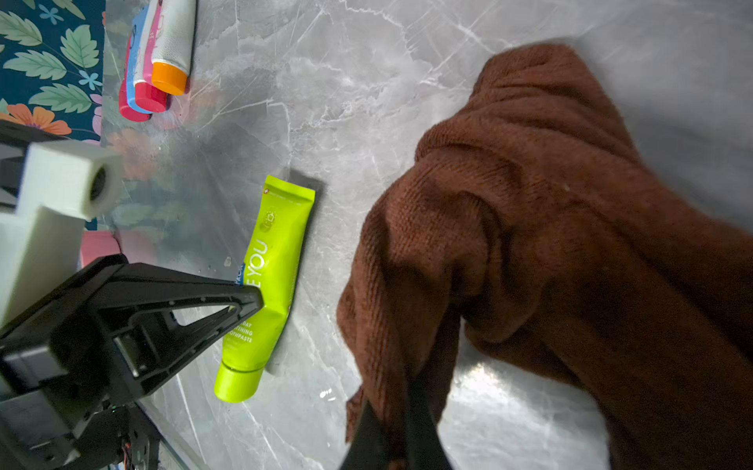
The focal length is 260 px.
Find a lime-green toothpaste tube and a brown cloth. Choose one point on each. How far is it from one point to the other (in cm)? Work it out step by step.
Lime-green toothpaste tube: pixel (270, 261), depth ≈ 17.7 cm
Brown cloth: pixel (529, 234), depth ≈ 9.7 cm
Difference in the image plane ≈ 13.1 cm
Depth difference = 17.7 − 9.7 = 8.0 cm
Distance = √(difference in the image plane² + depth difference²) = √(13.1² + 8.0²) = 15.3 cm
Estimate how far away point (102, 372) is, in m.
0.14
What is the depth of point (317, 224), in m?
0.18
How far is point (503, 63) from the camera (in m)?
0.11
